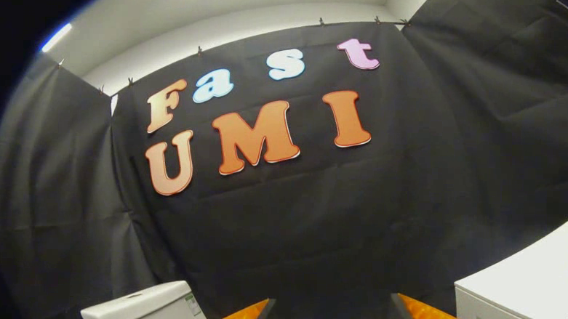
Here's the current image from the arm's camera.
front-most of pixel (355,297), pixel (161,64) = pixel (355,297)
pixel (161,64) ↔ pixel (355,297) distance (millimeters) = 2268
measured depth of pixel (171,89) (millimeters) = 1434
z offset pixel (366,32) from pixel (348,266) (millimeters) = 345
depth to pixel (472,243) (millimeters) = 852
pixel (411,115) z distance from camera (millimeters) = 1100
